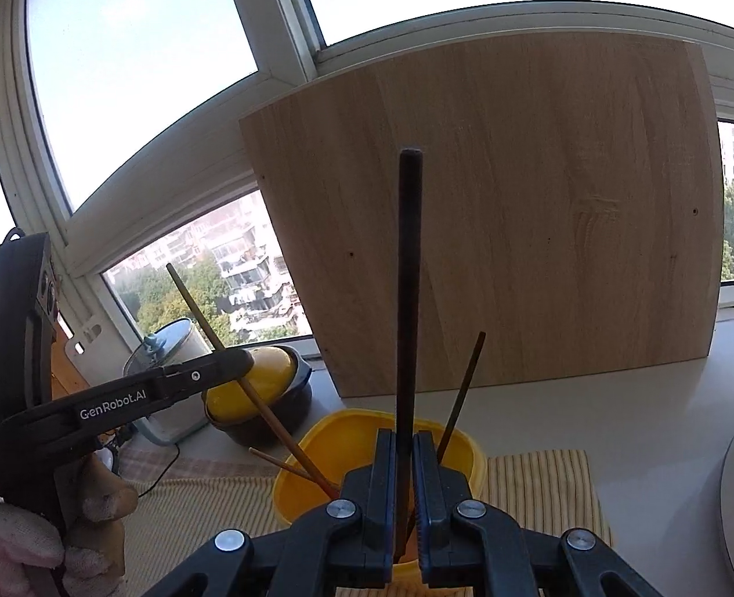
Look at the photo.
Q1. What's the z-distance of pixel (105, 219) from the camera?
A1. 53 cm.

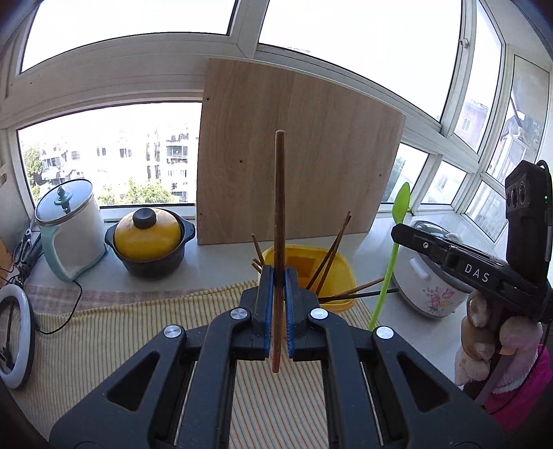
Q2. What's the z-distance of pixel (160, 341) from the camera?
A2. 6 cm.

